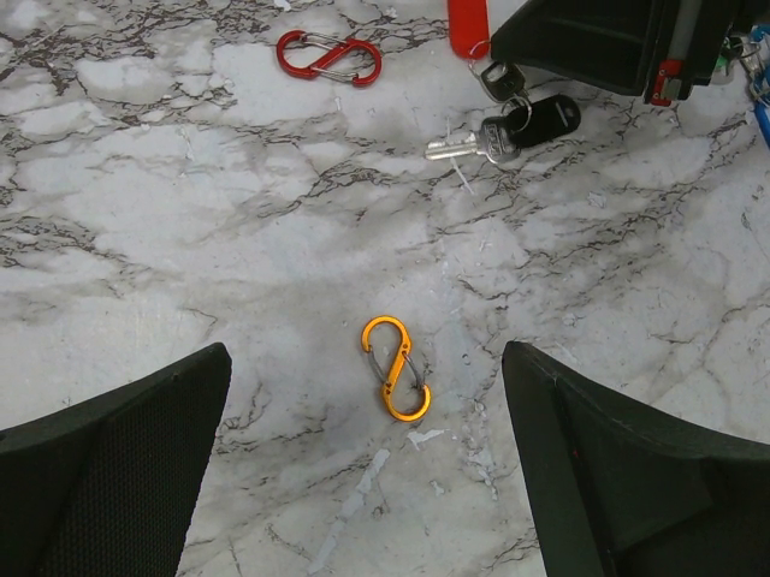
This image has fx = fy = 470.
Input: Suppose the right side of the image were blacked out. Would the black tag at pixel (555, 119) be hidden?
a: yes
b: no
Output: a
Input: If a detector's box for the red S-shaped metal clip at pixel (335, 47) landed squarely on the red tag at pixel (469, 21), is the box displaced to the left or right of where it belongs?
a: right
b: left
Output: a
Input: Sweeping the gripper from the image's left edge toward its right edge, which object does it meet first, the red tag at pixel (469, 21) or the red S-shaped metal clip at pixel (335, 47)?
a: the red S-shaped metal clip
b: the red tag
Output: a
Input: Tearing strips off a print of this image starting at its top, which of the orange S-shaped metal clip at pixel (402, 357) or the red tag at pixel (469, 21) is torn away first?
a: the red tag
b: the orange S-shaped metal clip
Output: a
